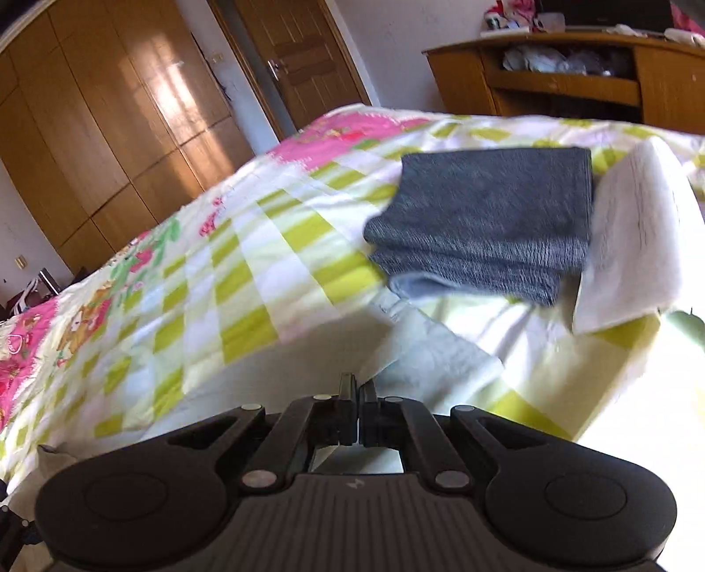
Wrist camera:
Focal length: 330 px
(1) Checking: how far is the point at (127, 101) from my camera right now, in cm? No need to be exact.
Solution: 144 cm
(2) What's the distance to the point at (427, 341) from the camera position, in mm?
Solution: 220 mm
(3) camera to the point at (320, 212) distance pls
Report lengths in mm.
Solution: 432 mm
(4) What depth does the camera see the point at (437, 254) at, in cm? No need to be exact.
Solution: 25 cm
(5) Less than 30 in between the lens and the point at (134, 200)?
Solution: No
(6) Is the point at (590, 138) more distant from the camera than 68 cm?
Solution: No
